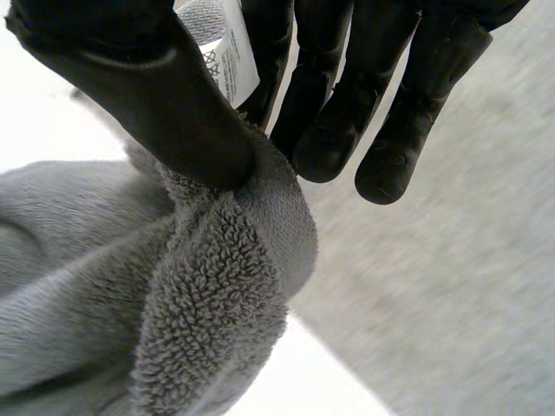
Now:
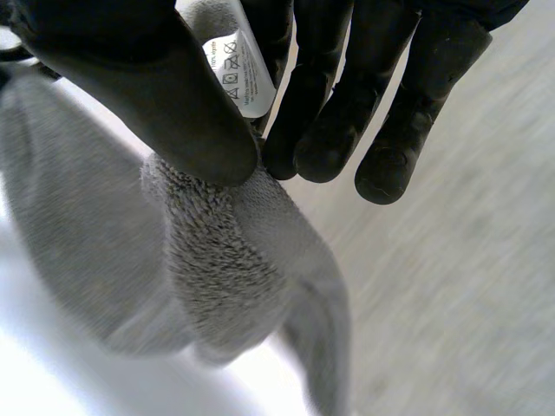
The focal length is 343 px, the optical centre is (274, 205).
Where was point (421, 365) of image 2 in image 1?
[327, 253]
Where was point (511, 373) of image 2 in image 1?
[388, 261]
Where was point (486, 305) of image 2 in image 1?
[383, 212]
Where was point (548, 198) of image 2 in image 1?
[449, 131]
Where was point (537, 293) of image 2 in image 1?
[421, 205]
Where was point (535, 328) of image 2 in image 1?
[413, 231]
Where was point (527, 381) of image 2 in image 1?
[398, 267]
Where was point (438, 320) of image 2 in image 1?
[346, 220]
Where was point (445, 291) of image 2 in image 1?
[355, 199]
